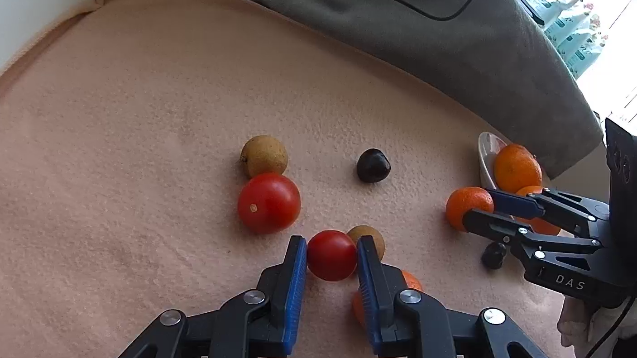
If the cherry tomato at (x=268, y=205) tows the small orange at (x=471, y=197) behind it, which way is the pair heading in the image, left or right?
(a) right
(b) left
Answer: b
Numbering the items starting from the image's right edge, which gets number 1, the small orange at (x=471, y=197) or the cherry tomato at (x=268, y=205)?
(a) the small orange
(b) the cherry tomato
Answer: a
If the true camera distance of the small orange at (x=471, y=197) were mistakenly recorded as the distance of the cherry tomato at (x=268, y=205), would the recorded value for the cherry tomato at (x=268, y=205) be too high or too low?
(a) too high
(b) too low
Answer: a
